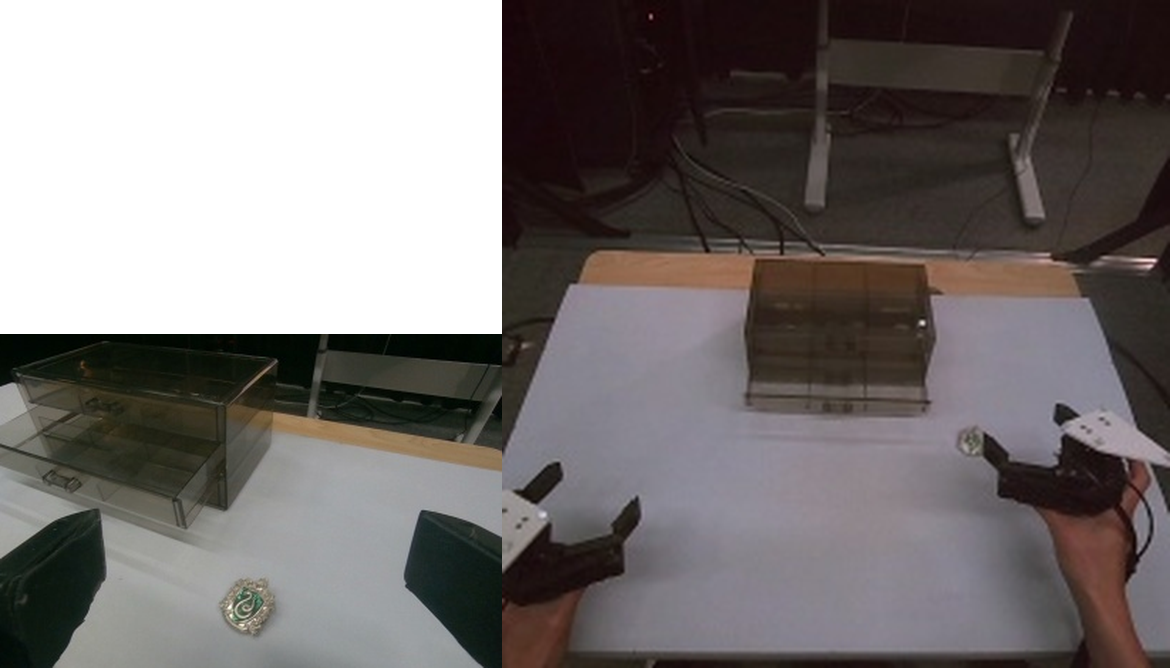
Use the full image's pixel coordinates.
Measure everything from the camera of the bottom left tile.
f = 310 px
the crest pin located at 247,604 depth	21 cm
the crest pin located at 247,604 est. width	3 cm
